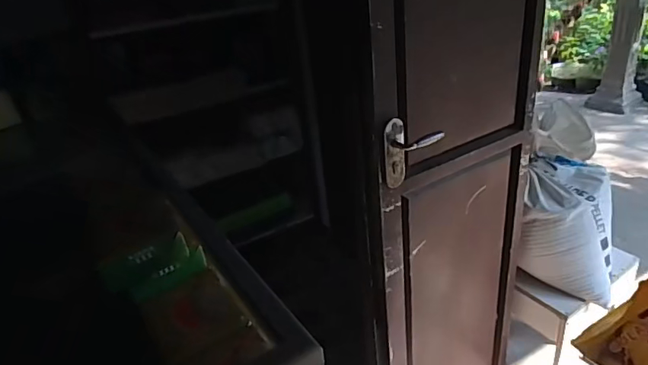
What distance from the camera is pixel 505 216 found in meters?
1.201

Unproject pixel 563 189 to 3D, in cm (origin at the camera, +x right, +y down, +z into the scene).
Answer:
(67.3, 1.9, 128.7)

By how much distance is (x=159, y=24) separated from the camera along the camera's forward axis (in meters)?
1.604

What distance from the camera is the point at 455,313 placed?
4.197ft

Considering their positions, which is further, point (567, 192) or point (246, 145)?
point (246, 145)

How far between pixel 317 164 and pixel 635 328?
175.0 cm

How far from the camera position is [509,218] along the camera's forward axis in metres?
1.211

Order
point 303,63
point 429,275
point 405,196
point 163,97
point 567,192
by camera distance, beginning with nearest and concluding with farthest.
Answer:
point 405,196 → point 429,275 → point 567,192 → point 163,97 → point 303,63

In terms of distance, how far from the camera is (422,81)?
96.4 centimetres

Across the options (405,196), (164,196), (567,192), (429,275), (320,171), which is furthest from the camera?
(320,171)

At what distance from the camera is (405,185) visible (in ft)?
3.223

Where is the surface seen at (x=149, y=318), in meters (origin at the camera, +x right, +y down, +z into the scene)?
(-0.262, 0.205, 0.706)

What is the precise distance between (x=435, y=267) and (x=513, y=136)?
0.368m

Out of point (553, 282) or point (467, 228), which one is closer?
point (467, 228)

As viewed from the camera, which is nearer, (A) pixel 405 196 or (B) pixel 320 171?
(A) pixel 405 196

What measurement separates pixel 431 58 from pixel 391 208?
0.323m

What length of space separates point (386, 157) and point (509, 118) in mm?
366

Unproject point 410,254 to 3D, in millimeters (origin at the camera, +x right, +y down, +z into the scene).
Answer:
(199, 166, 1067)

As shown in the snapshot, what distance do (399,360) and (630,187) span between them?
1.996 metres

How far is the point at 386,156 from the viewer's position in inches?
35.60

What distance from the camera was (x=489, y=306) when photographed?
134.9 centimetres

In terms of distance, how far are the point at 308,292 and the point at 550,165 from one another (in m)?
1.253

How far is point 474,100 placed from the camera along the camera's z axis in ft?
3.316
